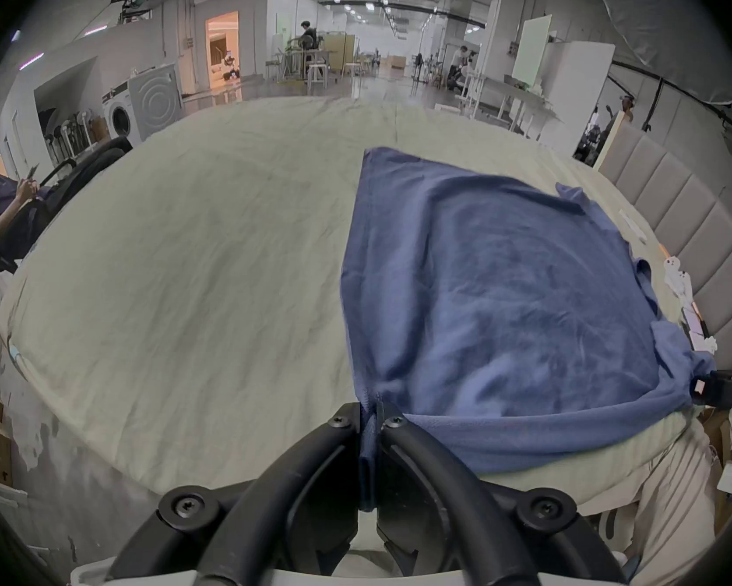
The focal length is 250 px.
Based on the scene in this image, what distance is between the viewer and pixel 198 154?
0.39 m

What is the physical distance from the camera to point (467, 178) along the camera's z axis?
0.35m

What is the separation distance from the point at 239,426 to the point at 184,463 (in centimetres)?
5.5

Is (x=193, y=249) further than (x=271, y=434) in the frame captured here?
Yes

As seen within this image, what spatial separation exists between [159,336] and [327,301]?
0.516ft

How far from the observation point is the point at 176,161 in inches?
14.92

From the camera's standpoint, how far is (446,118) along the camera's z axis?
693mm

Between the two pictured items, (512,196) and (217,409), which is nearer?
(217,409)

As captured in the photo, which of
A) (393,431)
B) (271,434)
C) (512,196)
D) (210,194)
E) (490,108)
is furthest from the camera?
(490,108)

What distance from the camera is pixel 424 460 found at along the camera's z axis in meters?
0.06

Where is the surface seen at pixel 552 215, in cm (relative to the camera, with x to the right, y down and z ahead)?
(34.6, -14.5, 36.6)

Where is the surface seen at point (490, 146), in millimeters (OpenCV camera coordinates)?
(343, -404, 557)

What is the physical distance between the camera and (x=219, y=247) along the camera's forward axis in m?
0.23

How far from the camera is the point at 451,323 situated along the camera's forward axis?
20.2 cm

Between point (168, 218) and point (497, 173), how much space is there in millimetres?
585

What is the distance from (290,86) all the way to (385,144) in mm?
5120

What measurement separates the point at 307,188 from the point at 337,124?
327 mm

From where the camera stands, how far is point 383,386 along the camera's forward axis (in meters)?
0.16

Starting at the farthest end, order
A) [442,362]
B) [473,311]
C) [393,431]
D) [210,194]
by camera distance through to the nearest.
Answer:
1. [210,194]
2. [473,311]
3. [442,362]
4. [393,431]

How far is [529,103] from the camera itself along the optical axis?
220.3 centimetres

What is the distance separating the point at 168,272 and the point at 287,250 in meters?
0.13

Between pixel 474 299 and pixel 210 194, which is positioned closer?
pixel 474 299

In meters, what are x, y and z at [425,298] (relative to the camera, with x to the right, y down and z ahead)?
(0.052, 0.005, 0.213)
